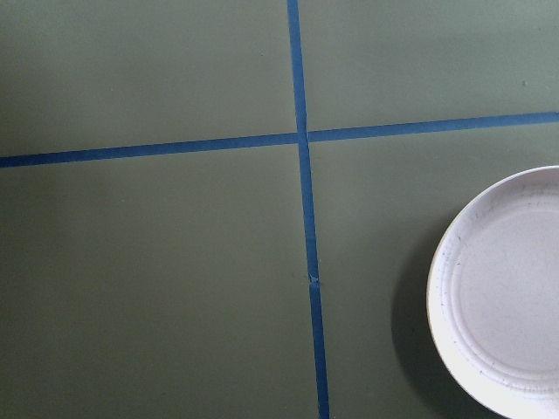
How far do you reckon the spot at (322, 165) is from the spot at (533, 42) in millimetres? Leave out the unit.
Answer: 223
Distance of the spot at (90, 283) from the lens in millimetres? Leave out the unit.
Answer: 389
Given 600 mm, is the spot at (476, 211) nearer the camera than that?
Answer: Yep.
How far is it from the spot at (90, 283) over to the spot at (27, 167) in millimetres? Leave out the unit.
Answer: 126
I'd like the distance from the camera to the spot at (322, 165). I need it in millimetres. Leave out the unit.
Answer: 379
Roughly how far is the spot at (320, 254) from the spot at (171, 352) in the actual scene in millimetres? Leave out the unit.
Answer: 170
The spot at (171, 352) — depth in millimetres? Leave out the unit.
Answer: 388
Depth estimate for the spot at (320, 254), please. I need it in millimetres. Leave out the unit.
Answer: 382
